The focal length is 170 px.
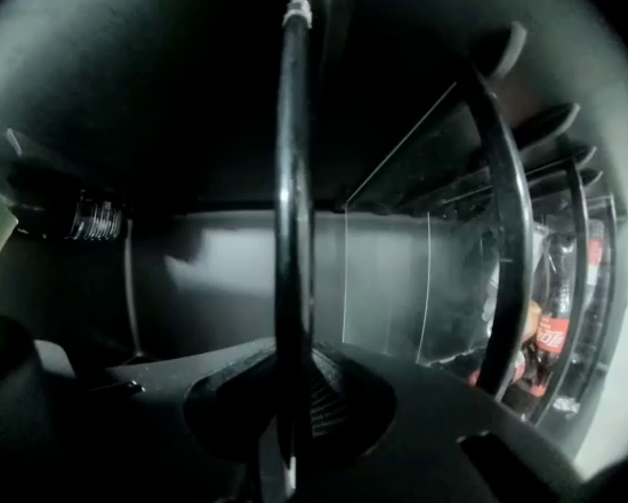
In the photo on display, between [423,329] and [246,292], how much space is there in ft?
0.994

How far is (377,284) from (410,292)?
63 mm

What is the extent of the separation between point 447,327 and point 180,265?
47.7cm

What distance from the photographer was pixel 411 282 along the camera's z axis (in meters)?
0.262

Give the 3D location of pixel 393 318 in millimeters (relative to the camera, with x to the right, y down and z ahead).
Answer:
(129, 108, 261)

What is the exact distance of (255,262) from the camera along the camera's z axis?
239mm

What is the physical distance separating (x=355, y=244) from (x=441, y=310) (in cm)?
20.4

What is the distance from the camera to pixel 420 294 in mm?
264

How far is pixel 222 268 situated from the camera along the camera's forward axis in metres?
0.234

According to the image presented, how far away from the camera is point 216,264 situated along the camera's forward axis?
23.3cm

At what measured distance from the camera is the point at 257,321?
24.0 cm

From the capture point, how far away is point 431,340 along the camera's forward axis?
268 millimetres

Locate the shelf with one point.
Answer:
(501, 215)

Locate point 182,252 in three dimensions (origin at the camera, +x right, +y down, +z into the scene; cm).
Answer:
(-20.7, 0.2, 22.8)

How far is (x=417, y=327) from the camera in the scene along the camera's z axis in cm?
26.5
